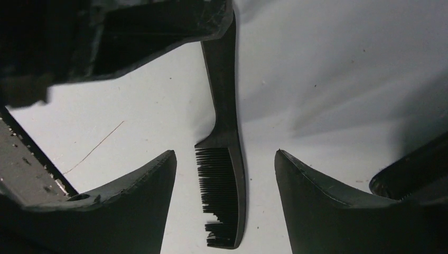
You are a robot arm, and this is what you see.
Estimate how far the straight black comb @ [218, 149] sits to the left or right of the gripper tips.
0.5 cm to the left
What depth would a depth sensor at the camera report for the straight black comb @ [218, 149]?
a) 31.8 cm
b) 16.4 cm
c) 61.5 cm
b
